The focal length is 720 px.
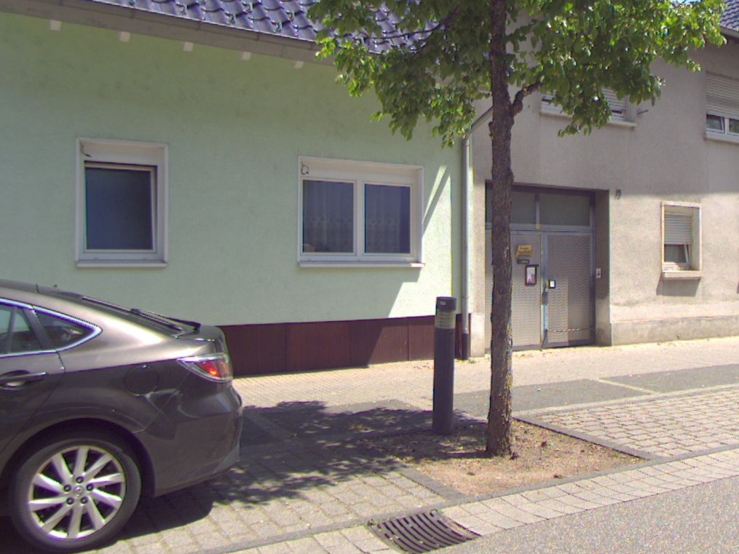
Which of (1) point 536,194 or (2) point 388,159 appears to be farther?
(1) point 536,194

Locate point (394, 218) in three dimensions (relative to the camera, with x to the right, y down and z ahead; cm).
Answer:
(41, -87, 1102)

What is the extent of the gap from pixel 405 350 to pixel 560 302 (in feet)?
11.8

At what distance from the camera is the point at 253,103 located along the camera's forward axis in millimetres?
9491

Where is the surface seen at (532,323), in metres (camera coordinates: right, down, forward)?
(2.87, 0.78, 12.40)

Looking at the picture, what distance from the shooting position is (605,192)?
12813 mm

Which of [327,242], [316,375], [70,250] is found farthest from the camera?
[327,242]

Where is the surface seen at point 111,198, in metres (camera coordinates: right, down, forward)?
(-3.10, -0.92, 8.93)

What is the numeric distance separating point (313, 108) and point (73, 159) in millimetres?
3100

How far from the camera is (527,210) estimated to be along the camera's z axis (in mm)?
12304

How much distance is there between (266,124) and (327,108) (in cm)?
93

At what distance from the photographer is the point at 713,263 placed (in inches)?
565

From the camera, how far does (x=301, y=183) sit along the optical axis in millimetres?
10251

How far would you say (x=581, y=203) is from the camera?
516 inches

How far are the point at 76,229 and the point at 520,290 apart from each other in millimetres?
7049

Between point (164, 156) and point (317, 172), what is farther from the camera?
point (317, 172)

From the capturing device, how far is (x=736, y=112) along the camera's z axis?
14897 mm

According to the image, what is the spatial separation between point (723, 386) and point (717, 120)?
809cm

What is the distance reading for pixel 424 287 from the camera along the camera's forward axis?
35.5 ft

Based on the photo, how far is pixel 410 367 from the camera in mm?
10049

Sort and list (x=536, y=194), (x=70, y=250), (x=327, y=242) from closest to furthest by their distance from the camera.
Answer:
(x=70, y=250) → (x=327, y=242) → (x=536, y=194)

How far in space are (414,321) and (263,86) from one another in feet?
12.9

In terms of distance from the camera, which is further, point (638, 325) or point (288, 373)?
point (638, 325)
